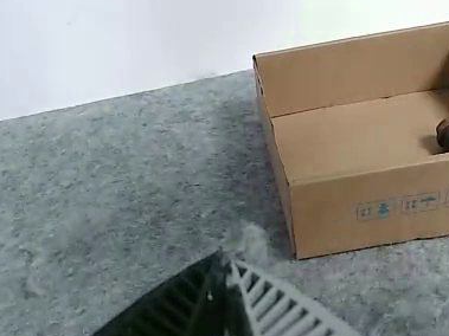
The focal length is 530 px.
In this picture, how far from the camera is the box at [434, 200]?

Its depth is about 26cm.

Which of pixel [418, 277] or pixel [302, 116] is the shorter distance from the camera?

Pixel [418, 277] is in front.

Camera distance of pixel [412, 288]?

Its depth is about 25cm.

